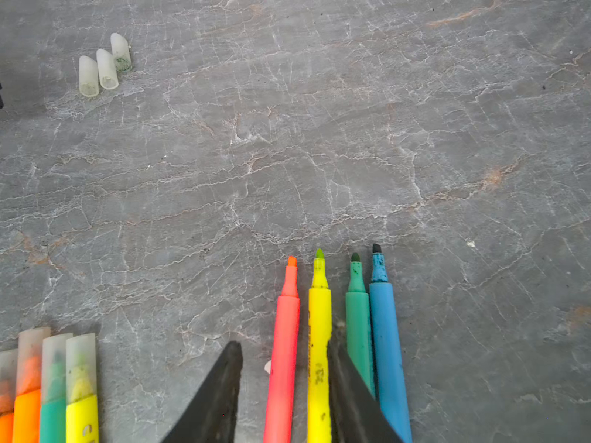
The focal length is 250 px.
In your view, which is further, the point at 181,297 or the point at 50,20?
the point at 50,20

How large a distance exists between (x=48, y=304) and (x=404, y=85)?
0.336 m

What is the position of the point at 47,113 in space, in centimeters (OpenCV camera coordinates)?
(-23.9, -9.8, 22.5)

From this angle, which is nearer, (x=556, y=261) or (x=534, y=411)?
(x=534, y=411)

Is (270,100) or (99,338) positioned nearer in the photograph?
(99,338)

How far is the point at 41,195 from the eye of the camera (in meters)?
0.200

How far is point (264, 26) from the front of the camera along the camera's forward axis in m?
0.261

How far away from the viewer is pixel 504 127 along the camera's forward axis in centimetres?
22.3

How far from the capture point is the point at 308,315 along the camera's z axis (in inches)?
6.88

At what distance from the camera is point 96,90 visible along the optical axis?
22.9 centimetres

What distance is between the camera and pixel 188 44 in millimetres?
253

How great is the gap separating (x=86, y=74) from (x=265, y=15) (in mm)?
190

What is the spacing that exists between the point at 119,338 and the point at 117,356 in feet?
0.033

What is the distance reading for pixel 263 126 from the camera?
8.74 inches

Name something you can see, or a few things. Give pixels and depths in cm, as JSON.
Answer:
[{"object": "pink pen", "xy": [284, 345], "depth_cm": 15.7}]

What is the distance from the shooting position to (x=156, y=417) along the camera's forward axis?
0.154m

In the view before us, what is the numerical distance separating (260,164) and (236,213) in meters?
0.046

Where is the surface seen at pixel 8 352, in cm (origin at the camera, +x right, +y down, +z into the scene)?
(-18.8, 8.0, 15.7)
